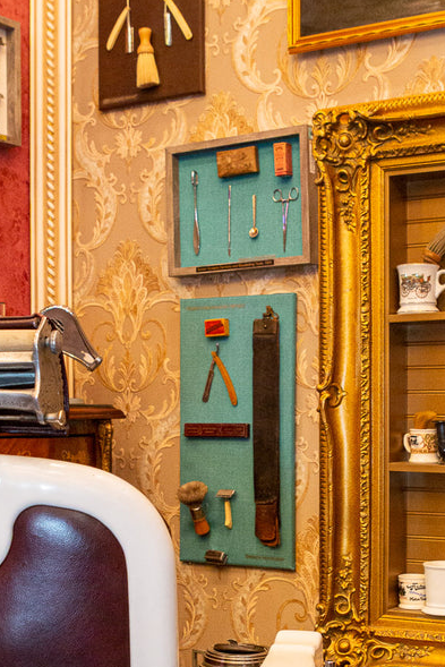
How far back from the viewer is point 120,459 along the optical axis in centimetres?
322

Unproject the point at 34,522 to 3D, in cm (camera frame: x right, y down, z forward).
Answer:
(-21, 21, 123)

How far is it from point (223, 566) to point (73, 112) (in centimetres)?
142

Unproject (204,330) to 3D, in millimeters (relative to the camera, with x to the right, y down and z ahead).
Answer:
(-48, -7, 3054)

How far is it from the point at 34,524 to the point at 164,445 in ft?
6.22

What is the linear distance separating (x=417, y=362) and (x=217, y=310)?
0.56 meters

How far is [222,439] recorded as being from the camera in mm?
2995

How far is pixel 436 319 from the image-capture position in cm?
268

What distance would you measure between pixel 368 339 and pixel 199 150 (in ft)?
2.52

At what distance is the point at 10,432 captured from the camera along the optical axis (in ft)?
4.82

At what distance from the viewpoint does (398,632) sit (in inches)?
100

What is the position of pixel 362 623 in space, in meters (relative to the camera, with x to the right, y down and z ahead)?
(0.33, 0.68, 2.60)

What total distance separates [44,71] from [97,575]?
2467mm

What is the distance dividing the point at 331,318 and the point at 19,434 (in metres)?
1.35

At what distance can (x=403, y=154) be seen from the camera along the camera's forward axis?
2.68 m

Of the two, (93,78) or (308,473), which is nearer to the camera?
(308,473)

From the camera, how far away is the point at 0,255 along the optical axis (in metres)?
3.28

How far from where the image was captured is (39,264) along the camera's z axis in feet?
11.1

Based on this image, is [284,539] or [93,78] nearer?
[284,539]

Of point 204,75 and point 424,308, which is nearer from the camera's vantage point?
point 424,308

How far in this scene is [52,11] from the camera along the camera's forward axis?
345 cm
